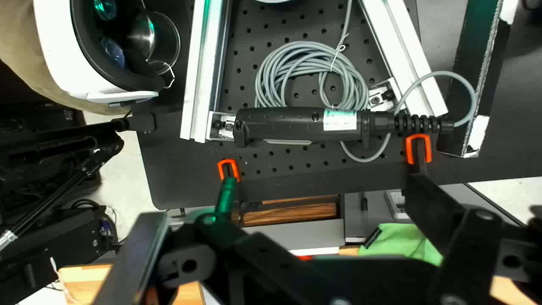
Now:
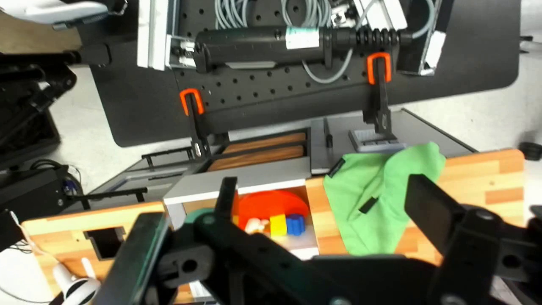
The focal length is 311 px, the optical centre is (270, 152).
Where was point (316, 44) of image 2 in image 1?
[354, 127]
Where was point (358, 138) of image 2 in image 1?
[393, 200]
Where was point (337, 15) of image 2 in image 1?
[374, 97]
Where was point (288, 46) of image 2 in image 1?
[325, 128]
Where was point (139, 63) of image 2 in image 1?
[181, 135]
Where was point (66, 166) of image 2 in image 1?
[103, 207]
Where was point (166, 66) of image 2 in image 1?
[206, 139]
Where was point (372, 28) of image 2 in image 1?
[411, 113]
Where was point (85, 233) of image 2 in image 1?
hidden
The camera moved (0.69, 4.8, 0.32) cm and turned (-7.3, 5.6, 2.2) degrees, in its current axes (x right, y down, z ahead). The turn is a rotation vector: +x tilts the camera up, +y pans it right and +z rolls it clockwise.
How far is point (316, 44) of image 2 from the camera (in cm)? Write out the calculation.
Match in image 1: (354, 127)
Lens distortion: small
Without the rotation = (354, 127) rotated by (7.3, -5.6, -2.2) degrees = (322, 85)
Disparity in y = 85 - 44 = 41 px
Pixels from centre = 85 - 152 = -67 px
Depth = (focal length · move down - pixels from centre · move ahead) / disparity = (311 · 4.8 - (-67) · 0.32) / 41 = (1492.8 - (-21.44)) / 41 = 1514.24 / 41 = 36.9 cm
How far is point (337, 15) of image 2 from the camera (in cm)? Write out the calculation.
Match in image 1: (374, 97)
Lens distortion: small
Without the rotation = (374, 97) rotated by (7.3, -5.6, -2.2) degrees = (341, 54)
Disparity in y = 54 - 15 = 39 px
Pixels from centre = 54 - 152 = -98 px
Depth = (focal length · move down - pixels from centre · move ahead) / disparity = (311 · 4.8 - (-98) · 0.32) / 39 = (1492.8 - (-31.36)) / 39 = 1524.16 / 39 = 39.1 cm
